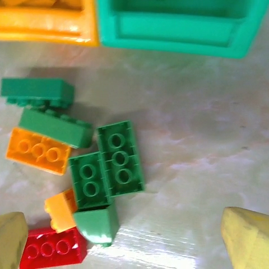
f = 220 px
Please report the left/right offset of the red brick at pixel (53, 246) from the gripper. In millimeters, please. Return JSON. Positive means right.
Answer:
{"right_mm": -63}
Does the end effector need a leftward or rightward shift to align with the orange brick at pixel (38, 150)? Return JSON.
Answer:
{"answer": "left"}
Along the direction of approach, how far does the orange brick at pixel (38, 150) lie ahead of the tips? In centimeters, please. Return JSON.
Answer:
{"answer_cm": 11.7}
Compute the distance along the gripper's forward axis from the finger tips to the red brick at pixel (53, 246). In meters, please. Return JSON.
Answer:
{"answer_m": 0.070}
